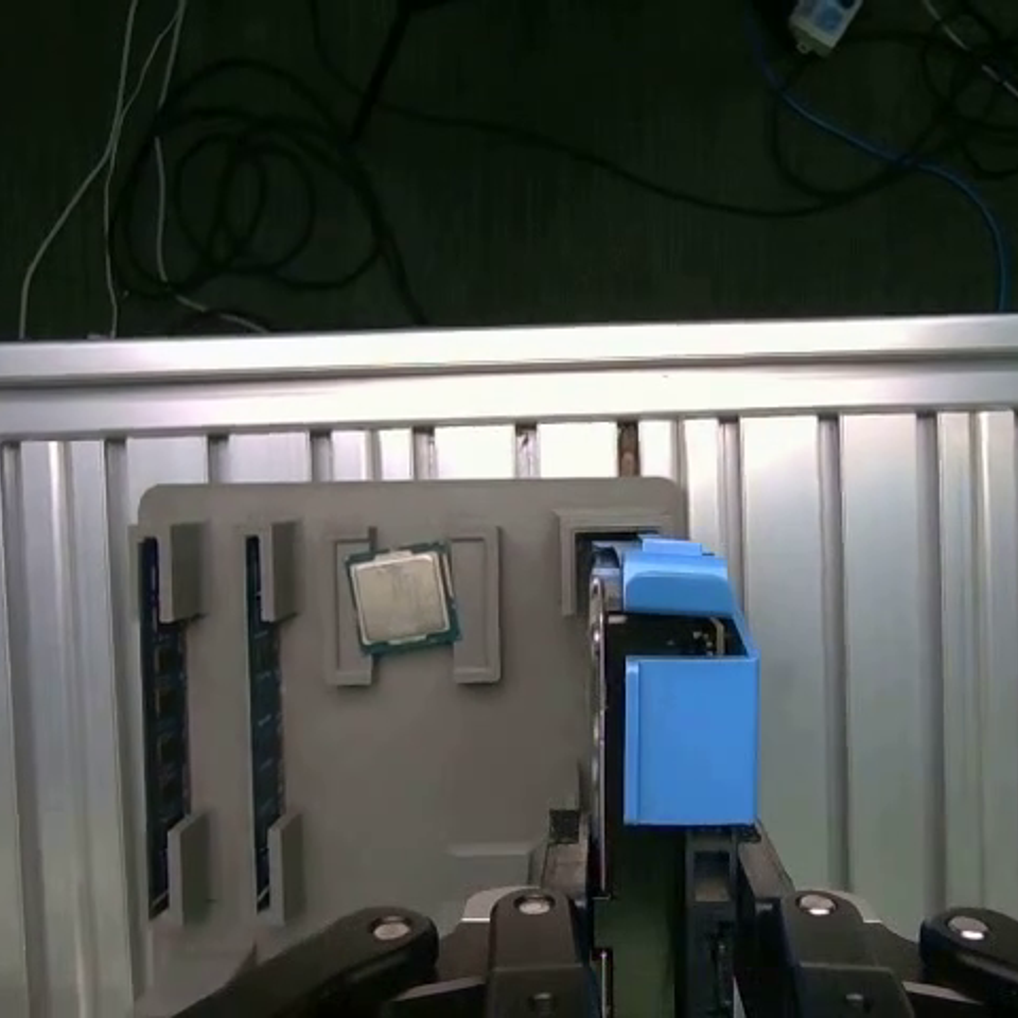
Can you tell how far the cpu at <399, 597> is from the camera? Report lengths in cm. 30.8 cm
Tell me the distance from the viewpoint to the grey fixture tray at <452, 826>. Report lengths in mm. 323 mm
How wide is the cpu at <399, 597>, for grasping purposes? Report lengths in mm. 37 mm
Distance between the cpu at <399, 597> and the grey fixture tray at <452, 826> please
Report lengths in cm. 9.3 cm
